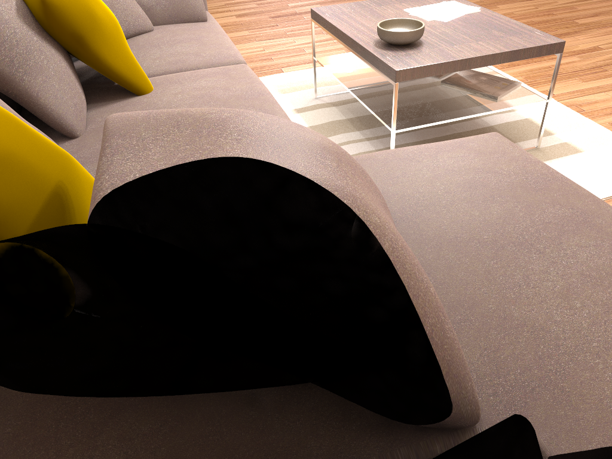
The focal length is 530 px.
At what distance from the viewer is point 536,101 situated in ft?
8.53

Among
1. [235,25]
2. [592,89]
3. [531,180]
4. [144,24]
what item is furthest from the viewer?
[235,25]

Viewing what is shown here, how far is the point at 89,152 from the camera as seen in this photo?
176 cm

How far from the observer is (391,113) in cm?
256

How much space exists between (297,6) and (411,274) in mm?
4908

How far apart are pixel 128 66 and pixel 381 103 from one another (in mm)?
1229

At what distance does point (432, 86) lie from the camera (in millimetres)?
2802

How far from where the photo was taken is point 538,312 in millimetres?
1074

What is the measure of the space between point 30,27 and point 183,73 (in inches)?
25.9

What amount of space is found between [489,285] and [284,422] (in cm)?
53

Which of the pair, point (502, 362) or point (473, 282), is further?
point (473, 282)

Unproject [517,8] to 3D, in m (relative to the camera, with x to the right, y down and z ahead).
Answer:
(1.93, -2.01, 4.84)

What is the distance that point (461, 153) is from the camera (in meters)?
1.64

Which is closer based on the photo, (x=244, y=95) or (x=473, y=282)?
(x=473, y=282)

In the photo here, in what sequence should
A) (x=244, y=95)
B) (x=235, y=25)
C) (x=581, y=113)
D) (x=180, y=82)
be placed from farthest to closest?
(x=235, y=25) → (x=581, y=113) → (x=180, y=82) → (x=244, y=95)

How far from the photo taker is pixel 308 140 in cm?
106

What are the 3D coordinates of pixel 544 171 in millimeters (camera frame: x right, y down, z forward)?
(698, -169, 1550)

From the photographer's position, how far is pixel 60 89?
72.7 inches

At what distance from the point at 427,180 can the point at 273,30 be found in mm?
3613

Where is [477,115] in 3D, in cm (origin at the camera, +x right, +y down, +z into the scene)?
(81, -54, 252)

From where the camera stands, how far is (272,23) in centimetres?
483

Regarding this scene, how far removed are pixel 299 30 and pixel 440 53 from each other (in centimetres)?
251

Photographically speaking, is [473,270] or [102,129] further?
[102,129]
